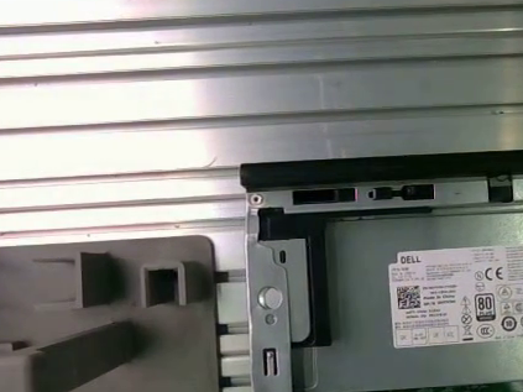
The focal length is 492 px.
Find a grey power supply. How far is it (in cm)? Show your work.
Pixel: (453, 302)
Endpoints: (440, 210), (450, 383)
Size in pixels = √((450 - 440)² + (383 - 210)²) = 173 px
Real size ≈ 7.7 cm
Distance from the camera = focal length × real size / size in pixels = 492 × 7.7 / 173 = 21.9 cm
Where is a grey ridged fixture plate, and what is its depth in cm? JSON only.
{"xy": [77, 350], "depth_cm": 28.4}
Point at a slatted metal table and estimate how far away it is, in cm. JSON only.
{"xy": [311, 41], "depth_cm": 37.9}
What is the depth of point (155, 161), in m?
0.375
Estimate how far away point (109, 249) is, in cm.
36.9
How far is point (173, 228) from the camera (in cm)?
37.4
